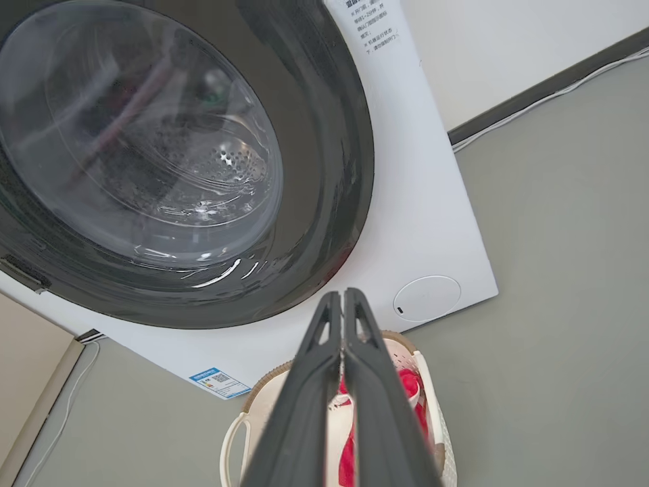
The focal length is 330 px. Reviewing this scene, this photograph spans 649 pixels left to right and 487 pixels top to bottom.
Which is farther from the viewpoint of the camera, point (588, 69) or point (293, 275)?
point (588, 69)

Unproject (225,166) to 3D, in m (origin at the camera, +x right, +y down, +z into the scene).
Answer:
(-0.127, -0.097, 0.441)

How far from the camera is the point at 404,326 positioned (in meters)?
0.590

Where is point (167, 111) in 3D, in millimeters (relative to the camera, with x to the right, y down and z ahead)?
(-180, -152, 403)

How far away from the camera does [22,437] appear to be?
1.163 m

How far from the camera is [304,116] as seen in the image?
0.344 m

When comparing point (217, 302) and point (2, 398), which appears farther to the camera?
point (2, 398)

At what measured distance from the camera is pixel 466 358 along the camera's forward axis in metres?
0.521

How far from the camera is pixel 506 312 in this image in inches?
21.18

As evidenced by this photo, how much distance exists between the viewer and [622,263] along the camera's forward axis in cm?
49.0

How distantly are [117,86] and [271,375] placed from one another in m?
0.439

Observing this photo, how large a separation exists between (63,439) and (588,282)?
151.0 centimetres

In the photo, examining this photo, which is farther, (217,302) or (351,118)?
(217,302)

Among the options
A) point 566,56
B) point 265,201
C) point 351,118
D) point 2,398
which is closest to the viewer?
point 351,118

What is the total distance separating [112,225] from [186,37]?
270 mm

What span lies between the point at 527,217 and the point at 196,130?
61.6cm

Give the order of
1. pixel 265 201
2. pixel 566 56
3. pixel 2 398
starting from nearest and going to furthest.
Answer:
pixel 265 201, pixel 566 56, pixel 2 398

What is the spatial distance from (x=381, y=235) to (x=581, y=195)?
0.452m

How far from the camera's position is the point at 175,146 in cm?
42.9

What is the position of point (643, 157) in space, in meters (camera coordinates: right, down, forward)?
(0.604, -0.164, 0.605)

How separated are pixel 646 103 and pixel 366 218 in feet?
2.488

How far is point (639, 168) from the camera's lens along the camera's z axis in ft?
1.956

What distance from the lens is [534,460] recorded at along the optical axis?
37.7 centimetres
